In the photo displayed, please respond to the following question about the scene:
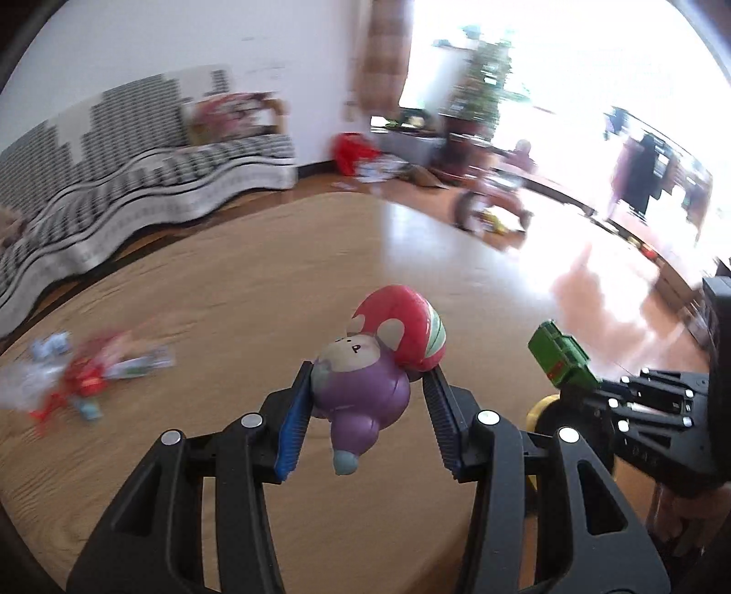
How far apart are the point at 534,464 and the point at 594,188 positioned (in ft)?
10.994

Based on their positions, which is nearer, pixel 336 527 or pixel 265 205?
pixel 336 527

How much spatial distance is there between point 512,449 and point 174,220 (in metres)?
1.020

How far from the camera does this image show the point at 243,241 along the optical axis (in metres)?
0.410

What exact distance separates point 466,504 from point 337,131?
2.411m

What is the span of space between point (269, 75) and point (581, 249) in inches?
97.88

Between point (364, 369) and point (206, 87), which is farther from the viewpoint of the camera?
point (206, 87)

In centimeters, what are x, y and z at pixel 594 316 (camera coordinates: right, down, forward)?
(110.1, 10.2, 102.0)

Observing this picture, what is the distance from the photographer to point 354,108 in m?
1.993

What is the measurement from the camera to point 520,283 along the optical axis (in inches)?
14.94

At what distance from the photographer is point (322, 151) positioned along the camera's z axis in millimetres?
2013

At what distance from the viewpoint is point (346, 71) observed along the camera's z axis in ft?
5.674

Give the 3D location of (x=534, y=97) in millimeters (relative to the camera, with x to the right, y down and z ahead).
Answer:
(1707, -2014, 1917)

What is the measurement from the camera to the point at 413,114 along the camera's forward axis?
229.5 cm

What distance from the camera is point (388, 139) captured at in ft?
7.851

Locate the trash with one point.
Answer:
[87, 384]

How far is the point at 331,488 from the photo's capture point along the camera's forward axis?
167mm

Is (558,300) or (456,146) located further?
(456,146)

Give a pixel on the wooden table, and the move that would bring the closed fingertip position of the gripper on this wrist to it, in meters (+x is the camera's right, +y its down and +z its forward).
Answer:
(238, 293), offset (-0.157, -0.038, 0.189)
